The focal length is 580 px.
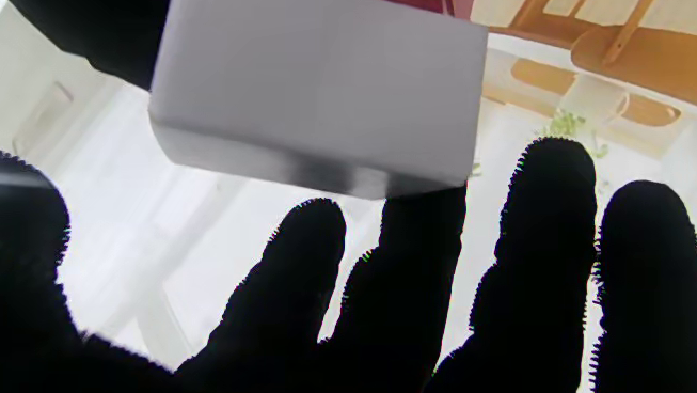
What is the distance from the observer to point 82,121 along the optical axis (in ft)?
2.943

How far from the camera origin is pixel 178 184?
0.739 meters

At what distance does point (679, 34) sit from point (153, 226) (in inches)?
23.57

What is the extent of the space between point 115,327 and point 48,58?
54.3 centimetres

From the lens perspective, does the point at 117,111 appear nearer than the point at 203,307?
No

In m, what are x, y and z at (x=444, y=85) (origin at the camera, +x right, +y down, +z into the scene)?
(0.015, -0.018, 0.092)

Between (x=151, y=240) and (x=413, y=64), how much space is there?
0.685m

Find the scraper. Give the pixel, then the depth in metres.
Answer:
[320,12], 0.090 metres

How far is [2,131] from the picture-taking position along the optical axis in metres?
1.005

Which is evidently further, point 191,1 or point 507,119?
point 507,119

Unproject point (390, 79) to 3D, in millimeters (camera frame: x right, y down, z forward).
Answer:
(7, -18, 91)

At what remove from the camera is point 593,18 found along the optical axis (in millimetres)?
496

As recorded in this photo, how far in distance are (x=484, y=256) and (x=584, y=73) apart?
17.4cm

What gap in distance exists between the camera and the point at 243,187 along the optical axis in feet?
2.209

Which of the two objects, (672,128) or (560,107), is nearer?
(672,128)

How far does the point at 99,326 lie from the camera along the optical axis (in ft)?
2.323

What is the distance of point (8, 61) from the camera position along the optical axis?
3.287 feet

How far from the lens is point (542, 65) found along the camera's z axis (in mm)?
503
